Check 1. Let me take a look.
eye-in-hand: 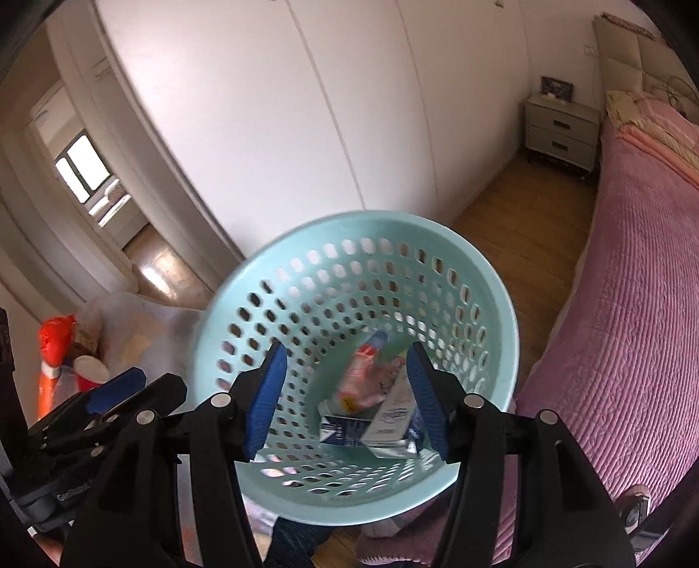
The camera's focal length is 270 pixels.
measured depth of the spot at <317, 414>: 33 centimeters
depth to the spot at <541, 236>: 98 centimeters
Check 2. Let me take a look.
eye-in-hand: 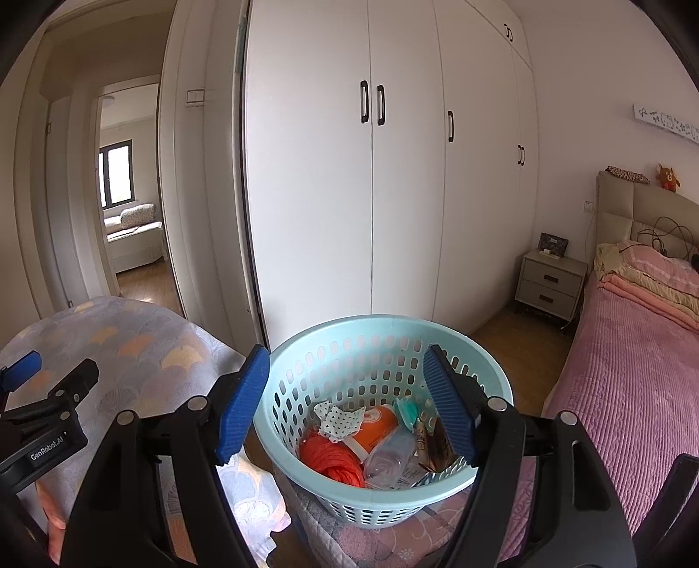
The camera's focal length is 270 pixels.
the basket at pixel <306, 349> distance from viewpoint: 33 centimeters
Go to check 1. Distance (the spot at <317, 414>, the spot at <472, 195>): 124 centimeters
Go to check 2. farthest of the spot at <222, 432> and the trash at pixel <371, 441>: the trash at pixel <371, 441>
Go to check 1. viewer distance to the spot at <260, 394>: 8 centimeters
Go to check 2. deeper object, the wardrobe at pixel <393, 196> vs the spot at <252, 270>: the wardrobe at pixel <393, 196>
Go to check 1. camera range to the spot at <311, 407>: 33 centimeters
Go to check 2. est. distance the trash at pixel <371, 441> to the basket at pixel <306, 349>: 16 centimeters
